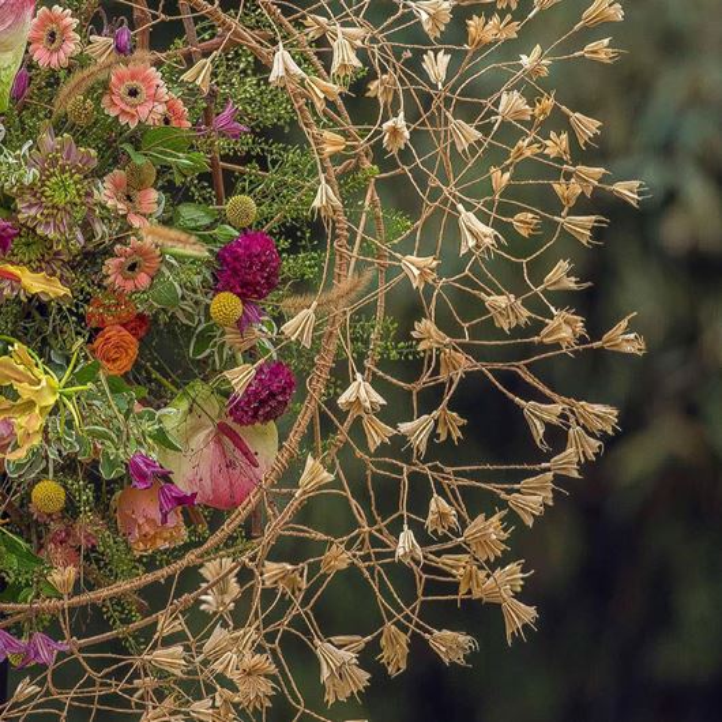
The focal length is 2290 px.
**The orange rose at pixel 115,349 is how far from the pink gerbera daisy at pixel 135,94, in centimeters? Reply in plain English.**
It's about 20 centimetres.

**From where this photo was taken, how far away is the pink gerbera daisy at pixel 135,94, in centimeters? Reply in plain English.**
182 centimetres.

**If I'm looking through this camera, how far away is point 190,361, in centimeters? Reply in plain English.**
Maybe 194 centimetres.

